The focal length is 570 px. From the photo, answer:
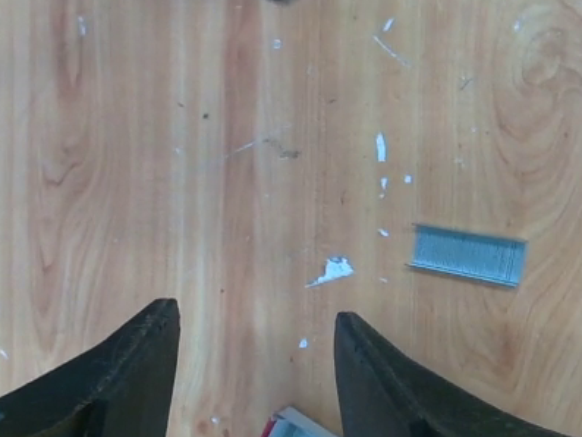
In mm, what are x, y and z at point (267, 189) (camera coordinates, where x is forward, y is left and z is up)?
(204, 9, 10)

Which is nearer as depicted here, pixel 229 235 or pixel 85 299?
pixel 229 235

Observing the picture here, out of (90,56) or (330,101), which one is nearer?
(330,101)

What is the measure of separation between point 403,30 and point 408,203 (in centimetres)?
5.3

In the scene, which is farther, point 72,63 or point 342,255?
point 72,63

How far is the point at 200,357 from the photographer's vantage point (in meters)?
0.219

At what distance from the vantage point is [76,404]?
7.9 centimetres

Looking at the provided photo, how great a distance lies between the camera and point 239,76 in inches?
8.30

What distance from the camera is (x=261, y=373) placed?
0.673ft

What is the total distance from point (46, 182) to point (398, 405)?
22.8 cm

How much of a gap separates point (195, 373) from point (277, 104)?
4.20 inches

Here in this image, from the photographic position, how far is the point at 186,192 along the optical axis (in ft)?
0.730

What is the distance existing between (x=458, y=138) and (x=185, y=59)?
11.0 cm

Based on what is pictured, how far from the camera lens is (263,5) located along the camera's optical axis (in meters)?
0.206

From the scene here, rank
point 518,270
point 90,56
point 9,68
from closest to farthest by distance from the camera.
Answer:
point 518,270
point 90,56
point 9,68

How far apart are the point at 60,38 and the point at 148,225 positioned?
101mm

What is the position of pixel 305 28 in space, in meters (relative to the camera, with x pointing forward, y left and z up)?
(0.198, -0.005, 0.064)

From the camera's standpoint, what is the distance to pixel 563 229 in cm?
15.9

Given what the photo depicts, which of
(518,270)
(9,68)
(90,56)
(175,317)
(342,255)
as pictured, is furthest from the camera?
(9,68)

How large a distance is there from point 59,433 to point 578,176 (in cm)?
14.4

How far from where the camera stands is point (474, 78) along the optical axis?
171 millimetres

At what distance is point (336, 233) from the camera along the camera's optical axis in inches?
7.54

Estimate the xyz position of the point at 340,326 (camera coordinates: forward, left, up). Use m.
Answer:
(0.136, -0.012, -0.026)
